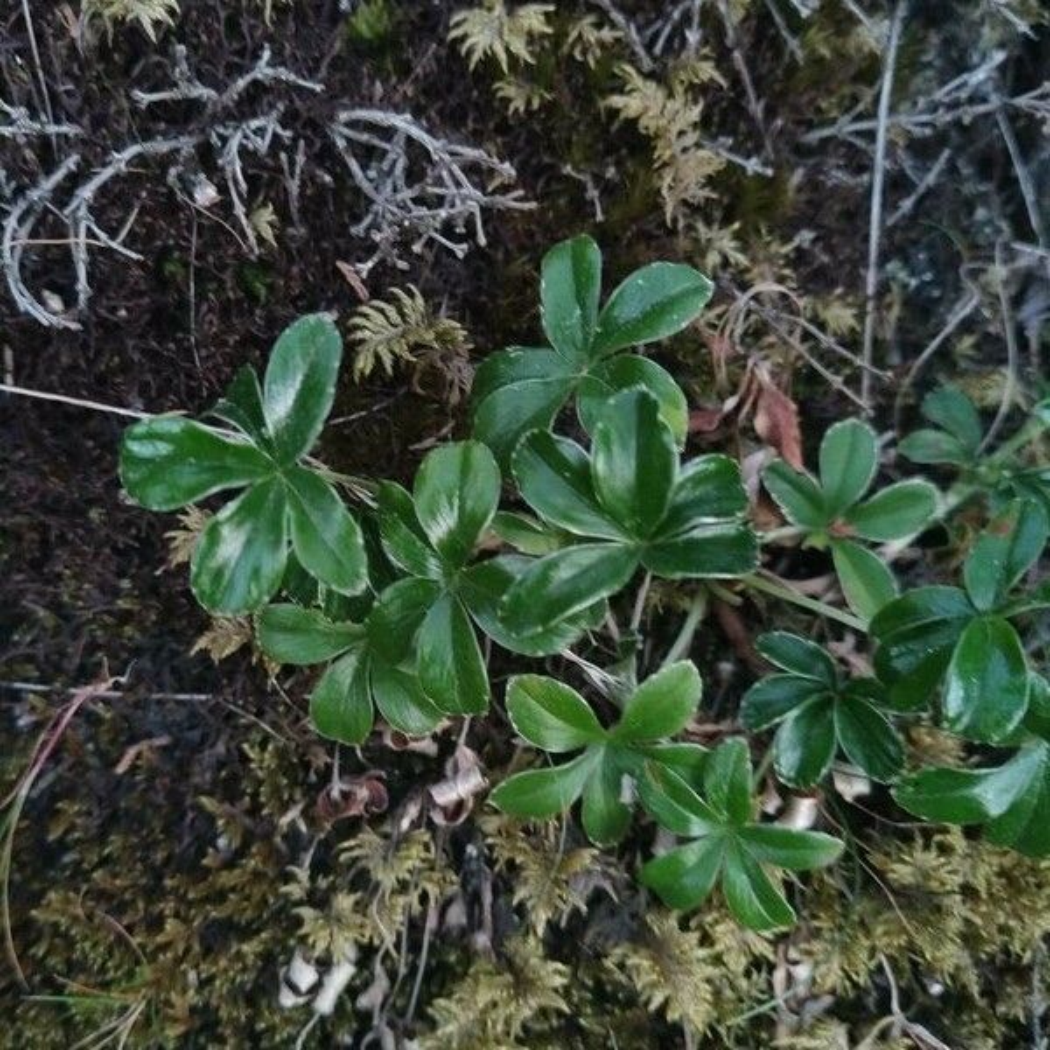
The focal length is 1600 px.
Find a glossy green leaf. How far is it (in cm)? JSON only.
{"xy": [184, 462], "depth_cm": 19.8}
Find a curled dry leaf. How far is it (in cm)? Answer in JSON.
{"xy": [354, 797], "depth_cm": 23.9}
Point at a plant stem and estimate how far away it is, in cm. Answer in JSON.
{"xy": [800, 599], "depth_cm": 23.0}
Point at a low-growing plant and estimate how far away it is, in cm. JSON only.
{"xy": [597, 573], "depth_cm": 19.8}
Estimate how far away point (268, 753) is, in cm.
24.3
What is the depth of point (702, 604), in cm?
24.0
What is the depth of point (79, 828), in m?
0.245
